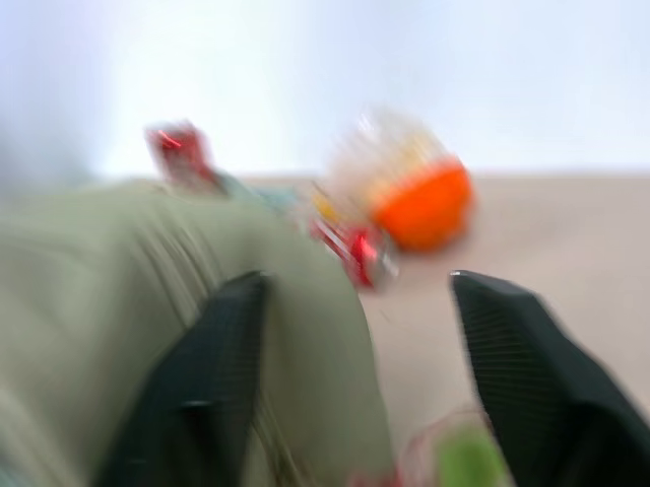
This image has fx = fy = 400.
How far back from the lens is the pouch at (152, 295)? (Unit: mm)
About 93 mm.

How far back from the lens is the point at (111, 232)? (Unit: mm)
About 94 mm.

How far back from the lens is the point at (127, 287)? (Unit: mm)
About 89 mm.

